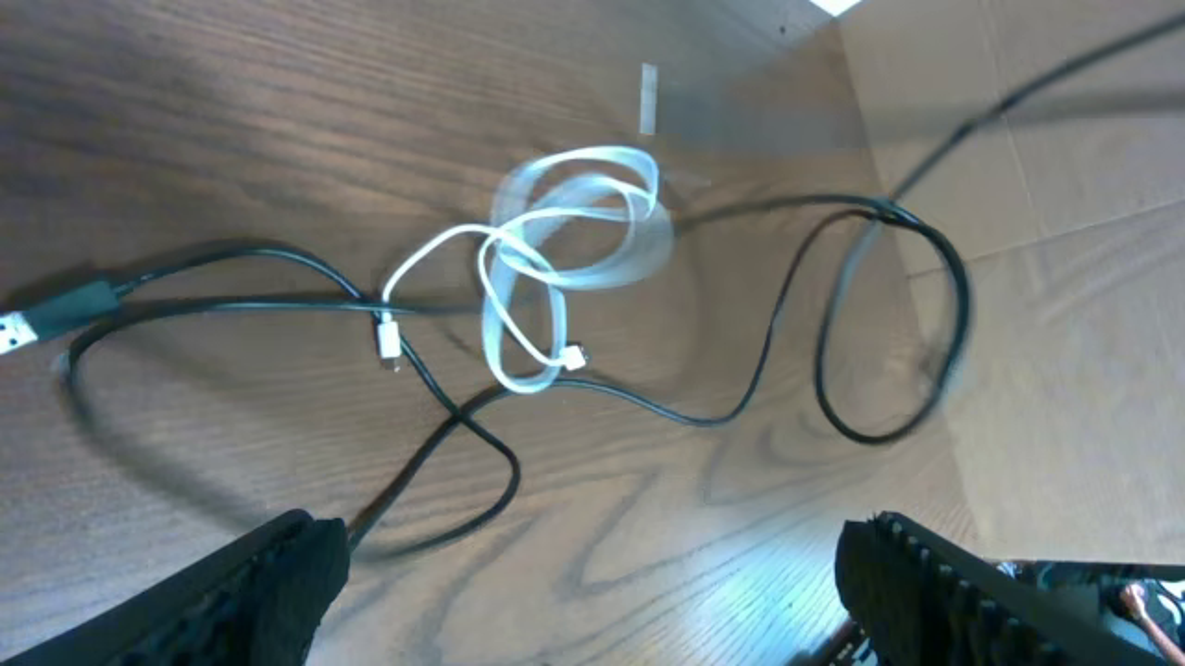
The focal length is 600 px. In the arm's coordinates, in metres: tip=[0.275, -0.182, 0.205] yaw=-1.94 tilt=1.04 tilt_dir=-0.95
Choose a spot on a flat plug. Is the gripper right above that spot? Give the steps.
Flat plug: at (19, 333)
Going straight down, the gripper lands at: (228, 544)
Offset right in the picture ~ -0.081 m
Offset up in the picture ~ 0.069 m
Picture right, in the arm's axes = (cos(yaw), sin(yaw)) = (cos(-1.94), sin(-1.94)) = (-0.361, -0.933)
Picture up, in the arm's axes = (-sin(yaw), cos(yaw)) = (0.933, -0.361)
Move = offset right * picture right + offset up * picture up = -0.081 * (-0.361, -0.933) + 0.069 * (0.933, -0.361) = (0.094, 0.051) m
New position = tip + move = (0.275, -0.182) + (0.094, 0.051) = (0.369, -0.131) m
Distance to move = sqrt(0.094**2 + 0.051**2) = 0.107 m
Lined up (within 0.02 m)? 0.107 >= 0.02, so no
